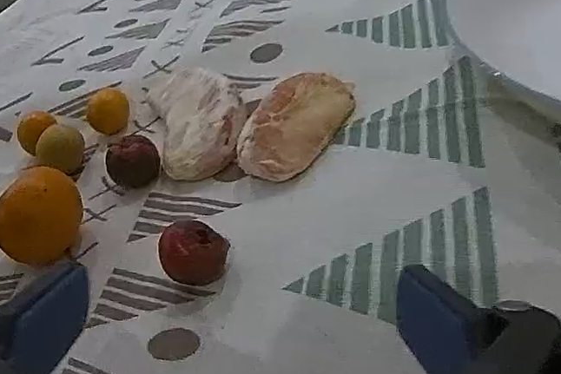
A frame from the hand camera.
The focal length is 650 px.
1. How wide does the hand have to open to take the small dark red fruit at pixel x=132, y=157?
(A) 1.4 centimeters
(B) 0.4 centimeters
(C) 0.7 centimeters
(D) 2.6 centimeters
(D) 2.6 centimeters
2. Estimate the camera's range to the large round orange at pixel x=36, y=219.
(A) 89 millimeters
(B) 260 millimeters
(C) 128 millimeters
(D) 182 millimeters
(B) 260 millimeters
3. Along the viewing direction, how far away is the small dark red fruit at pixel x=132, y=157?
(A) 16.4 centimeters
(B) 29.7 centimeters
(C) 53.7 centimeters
(B) 29.7 centimeters
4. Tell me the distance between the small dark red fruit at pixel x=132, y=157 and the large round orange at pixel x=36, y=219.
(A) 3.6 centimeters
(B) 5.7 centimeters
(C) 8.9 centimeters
(B) 5.7 centimeters
